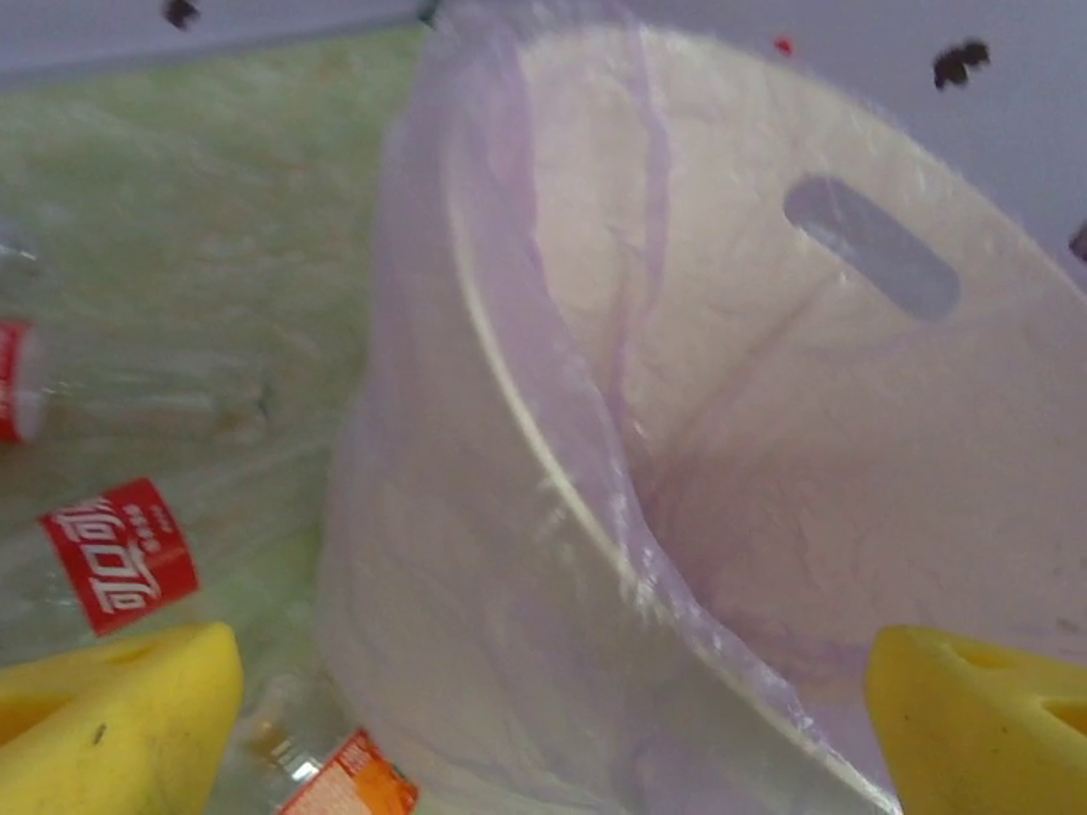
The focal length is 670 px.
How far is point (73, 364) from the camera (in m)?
0.387
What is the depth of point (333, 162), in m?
0.566
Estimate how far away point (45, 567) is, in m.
0.280
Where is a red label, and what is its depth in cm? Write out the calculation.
Location: (119, 542)
Edges: (96, 498), (152, 612)
Size in the image = √((152 - 96)² + (612 - 498)²) = 127 px
True size ≈ 5.8 cm
Depth = focal length · true size / size in the image = 670 · 5.8 / 127 = 30.6 cm
